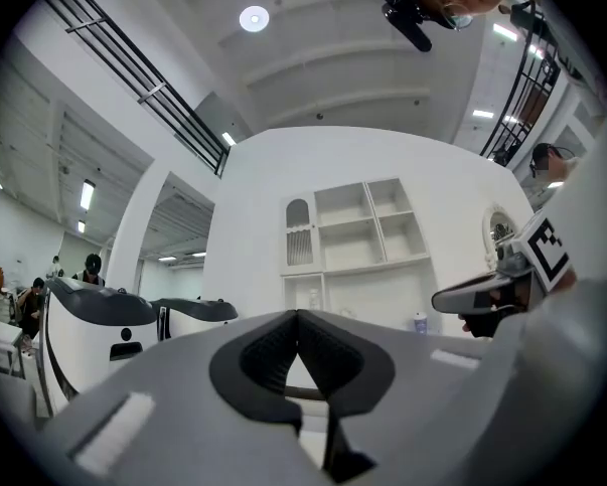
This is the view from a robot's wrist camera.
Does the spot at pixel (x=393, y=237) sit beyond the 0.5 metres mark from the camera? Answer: Yes.
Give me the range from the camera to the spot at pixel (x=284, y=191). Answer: ~1.60 metres.
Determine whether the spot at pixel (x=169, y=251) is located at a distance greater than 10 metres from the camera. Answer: No.
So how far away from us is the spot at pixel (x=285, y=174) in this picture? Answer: ~1.70 metres.
